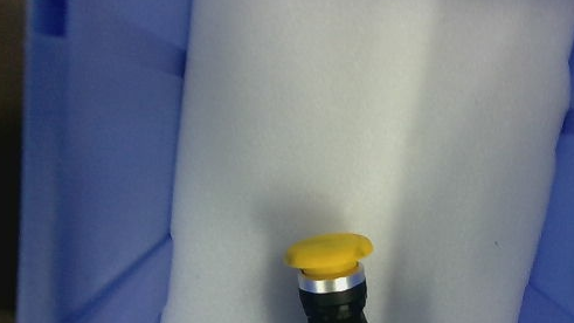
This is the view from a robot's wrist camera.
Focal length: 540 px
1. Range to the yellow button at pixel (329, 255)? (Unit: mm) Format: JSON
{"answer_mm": 223}
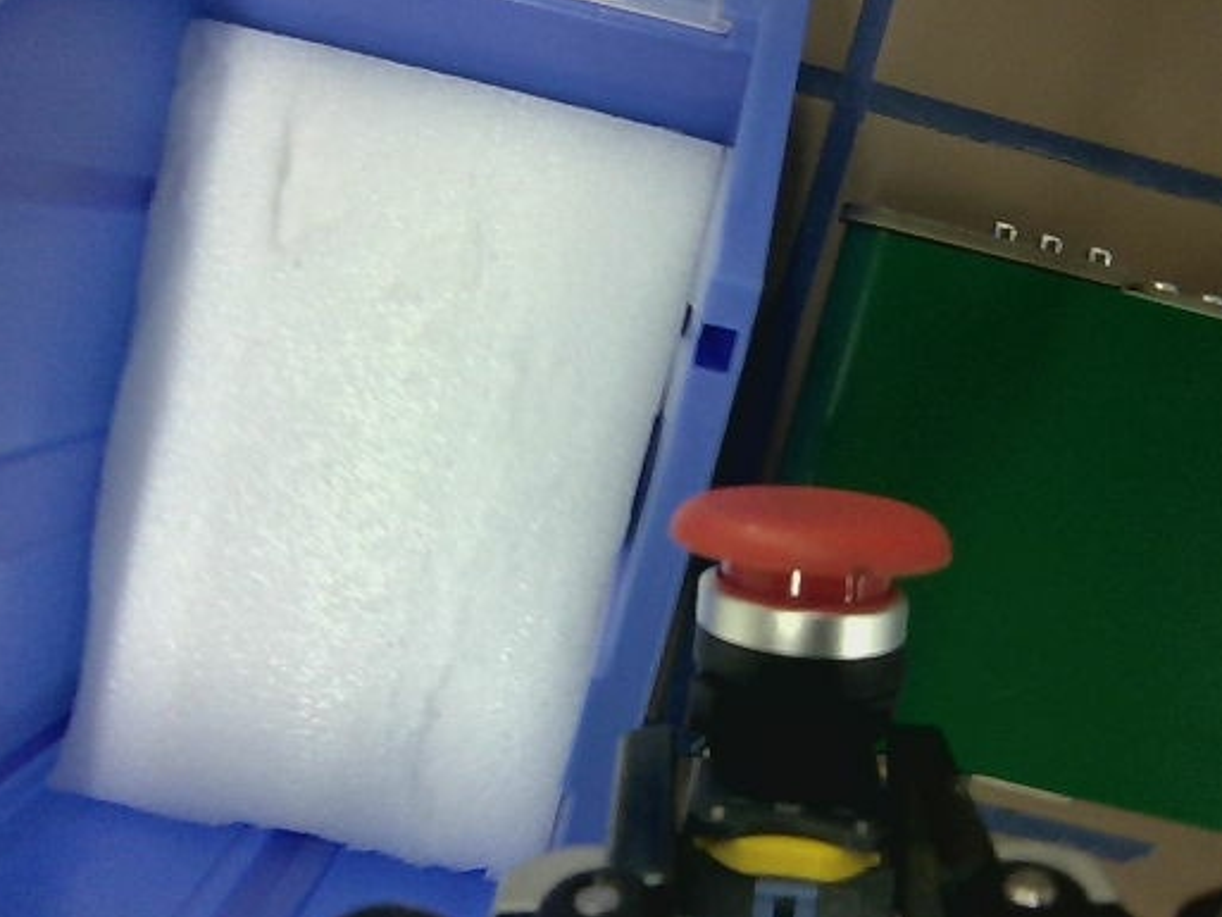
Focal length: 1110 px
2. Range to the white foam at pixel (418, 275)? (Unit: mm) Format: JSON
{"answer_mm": 360}
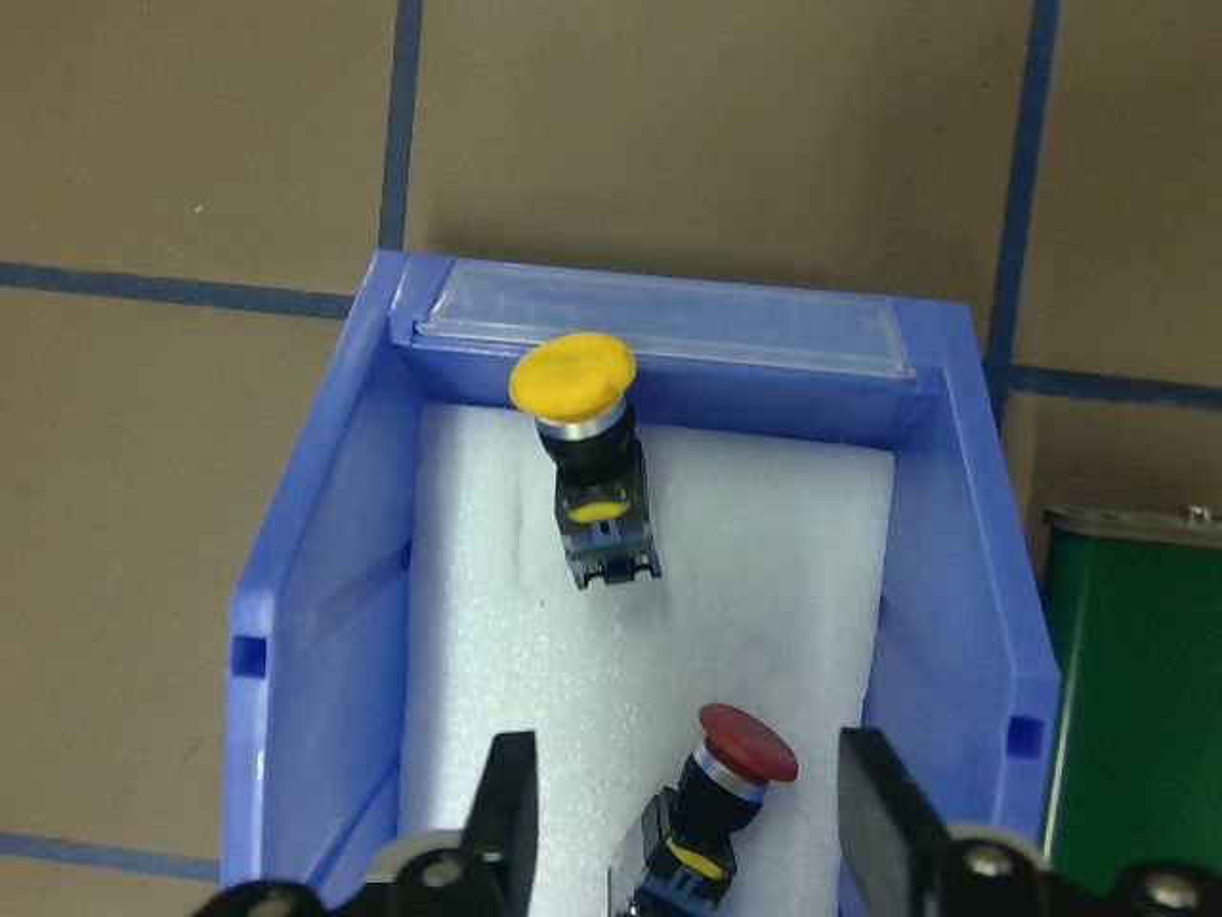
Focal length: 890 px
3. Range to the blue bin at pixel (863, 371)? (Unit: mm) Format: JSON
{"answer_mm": 270}
